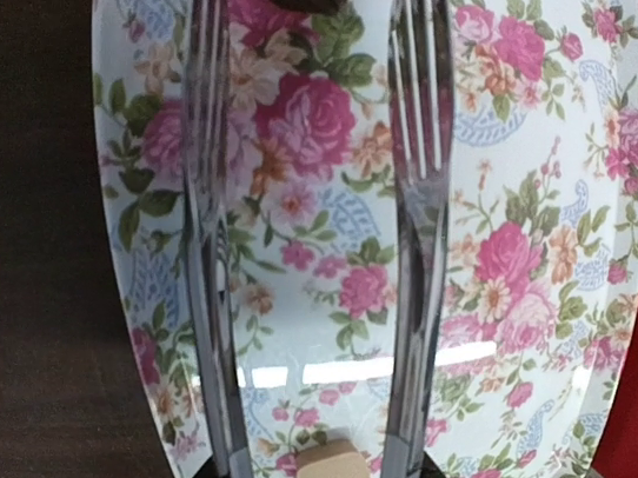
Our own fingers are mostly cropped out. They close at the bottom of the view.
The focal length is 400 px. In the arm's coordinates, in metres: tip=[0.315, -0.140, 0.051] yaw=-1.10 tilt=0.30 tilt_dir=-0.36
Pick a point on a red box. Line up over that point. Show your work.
Red box: pixel (636, 458)
Going straight down, the gripper lands at: (292, 391)
Offset right in the image ≈ 0.189 m
Offset up in the image ≈ -0.070 m
Image right, in the arm's axes = (cos(yaw), sin(yaw)) = (cos(-1.10), sin(-1.10)) = (0.454, -0.891)
Image up, in the arm's axes = (-sin(yaw), cos(yaw)) = (0.891, 0.454)
Move = offset right * image right + offset up * image up = 0.189 * (0.454, -0.891) + (-0.070) * (0.891, 0.454) = (0.023, -0.200) m
Goal = tip + move = (0.315, -0.140) + (0.023, -0.200) = (0.338, -0.340) m
Length of the move = sqrt(0.023^2 + (-0.200)^2) = 0.201 m
Already lined up (within 0.02 m)? 0.201 >= 0.02, so no
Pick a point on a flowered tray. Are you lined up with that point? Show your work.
Flowered tray: pixel (555, 151)
Going straight down, the gripper lands at: (292, 391)
Offset right in the image ≈ 0.103 m
Offset up in the image ≈ 0.086 m
Image right, in the arm's axes = (cos(yaw), sin(yaw)) = (cos(-1.10), sin(-1.10)) = (0.454, -0.891)
Image up, in the arm's axes = (-sin(yaw), cos(yaw)) = (0.891, 0.454)
Move = offset right * image right + offset up * image up = 0.103 * (0.454, -0.891) + 0.086 * (0.891, 0.454) = (0.123, -0.053) m
Goal = tip + move = (0.315, -0.140) + (0.123, -0.053) = (0.438, -0.193) m
Length of the move = sqrt(0.123^2 + (-0.053)^2) = 0.134 m
Lined up (within 0.02 m)? 0.134 >= 0.02, so no
